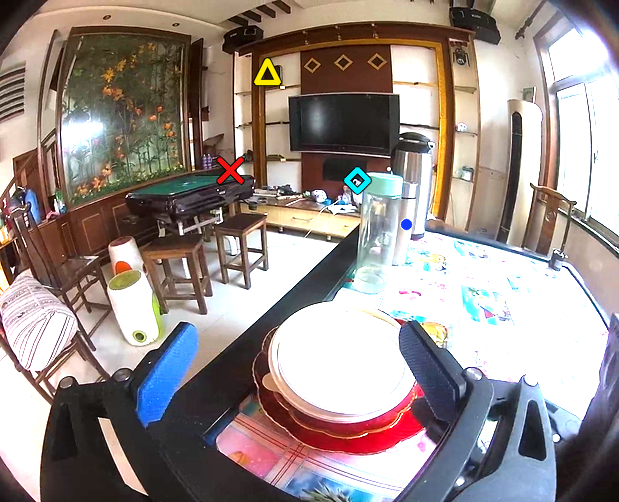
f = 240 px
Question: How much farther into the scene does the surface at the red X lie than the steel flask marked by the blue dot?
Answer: 2.69 metres

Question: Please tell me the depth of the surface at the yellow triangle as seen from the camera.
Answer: 2.36 metres

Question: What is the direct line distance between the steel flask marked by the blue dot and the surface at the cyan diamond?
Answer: 2.14 metres

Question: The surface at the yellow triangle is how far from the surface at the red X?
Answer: 1.50 metres

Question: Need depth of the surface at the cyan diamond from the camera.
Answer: 2.43 metres

